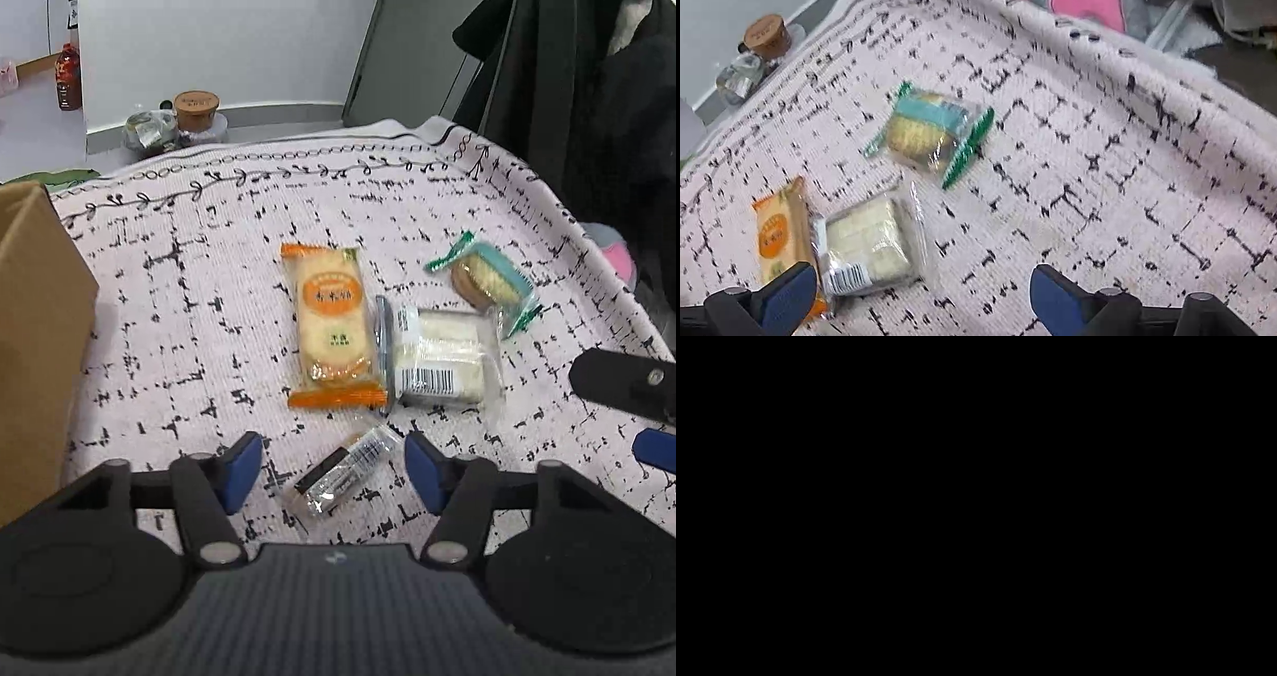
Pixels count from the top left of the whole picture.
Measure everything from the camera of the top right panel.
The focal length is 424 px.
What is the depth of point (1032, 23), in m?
0.240
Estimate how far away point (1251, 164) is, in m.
0.149
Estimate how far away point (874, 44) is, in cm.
35.4
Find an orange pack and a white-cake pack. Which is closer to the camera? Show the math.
Orange pack: at (782, 230), depth ~ 26.7 cm
White-cake pack: at (873, 241), depth ~ 23.6 cm
Comparison: 23.6 < 26.7
Answer: white-cake pack
